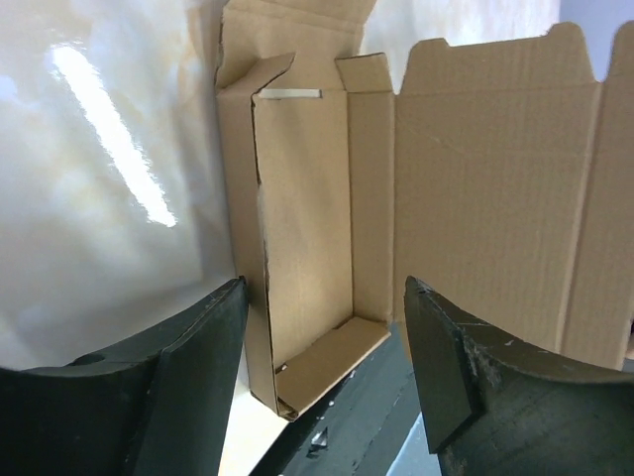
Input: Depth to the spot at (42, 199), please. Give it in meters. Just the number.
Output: 0.103
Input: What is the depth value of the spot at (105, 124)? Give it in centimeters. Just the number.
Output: 11.2
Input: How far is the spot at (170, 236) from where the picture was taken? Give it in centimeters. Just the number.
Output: 13.4
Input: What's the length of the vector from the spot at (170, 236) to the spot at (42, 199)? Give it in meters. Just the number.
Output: 0.040
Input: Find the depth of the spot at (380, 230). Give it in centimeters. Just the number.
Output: 19.7
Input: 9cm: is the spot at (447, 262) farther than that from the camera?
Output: Yes.
